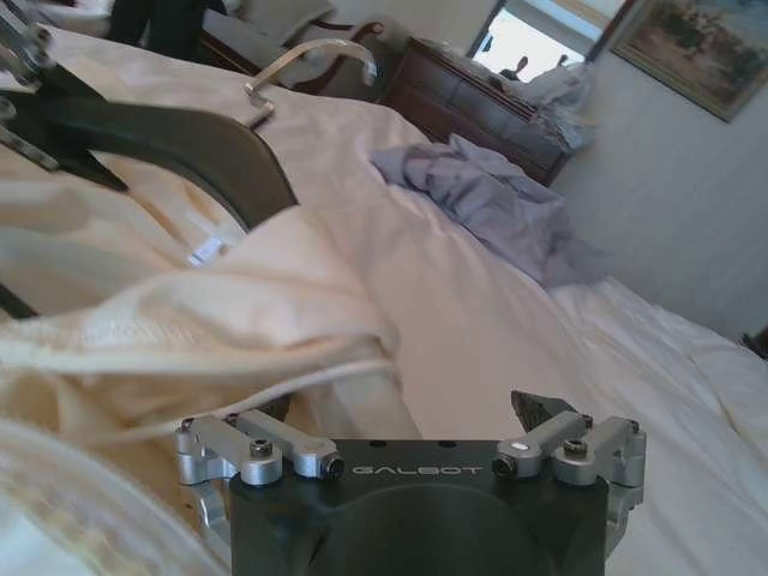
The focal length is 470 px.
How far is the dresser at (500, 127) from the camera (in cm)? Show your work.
True span ≈ 110.5 cm
Edges: (397, 71), (564, 162)
Span in the image = √((564 - 397)² + (162 - 71)²) = 190 px
Distance = focal length · true span / span in the image = 470 · 110.5 / 190 = 273.3 cm
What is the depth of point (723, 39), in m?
2.567
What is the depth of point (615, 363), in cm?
65.7
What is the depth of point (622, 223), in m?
2.991
